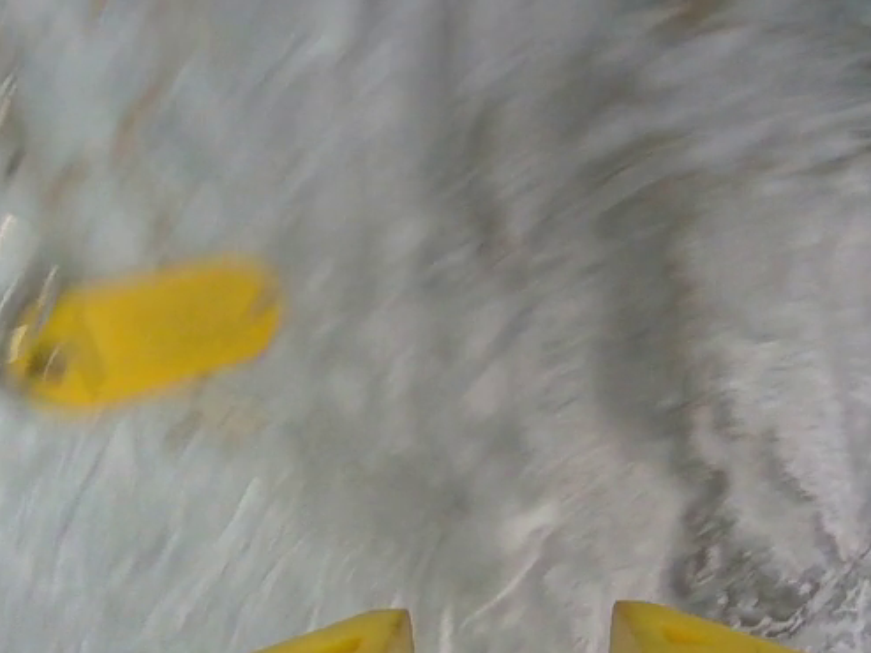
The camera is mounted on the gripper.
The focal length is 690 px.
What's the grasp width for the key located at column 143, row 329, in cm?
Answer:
About 2.3 cm.
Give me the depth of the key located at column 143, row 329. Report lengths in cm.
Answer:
It's 13.3 cm away.
